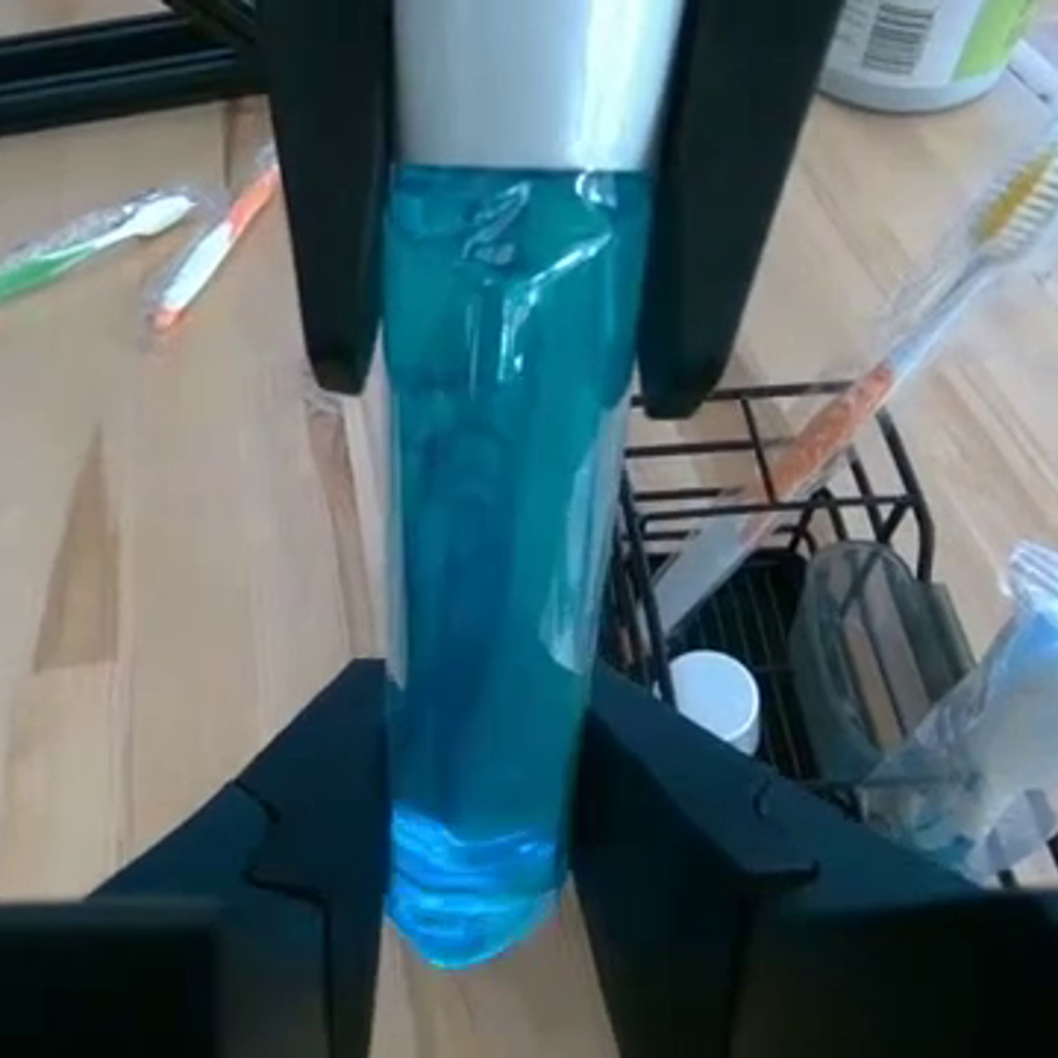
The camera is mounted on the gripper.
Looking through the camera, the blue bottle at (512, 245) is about 67 mm away.
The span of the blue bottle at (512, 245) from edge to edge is 18 mm.
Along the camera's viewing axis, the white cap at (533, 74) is 63 mm out.
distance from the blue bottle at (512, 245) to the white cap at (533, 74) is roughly 11 mm
